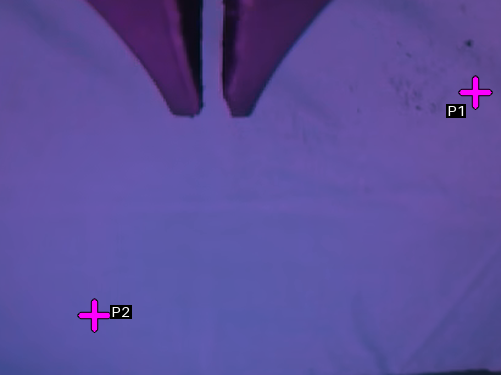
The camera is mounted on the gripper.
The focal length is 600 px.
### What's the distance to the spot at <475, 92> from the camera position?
approximately 36.1 centimeters

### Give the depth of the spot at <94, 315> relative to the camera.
approximately 50.1 centimeters

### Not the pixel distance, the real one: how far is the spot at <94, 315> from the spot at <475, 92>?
approximately 34.0 centimeters

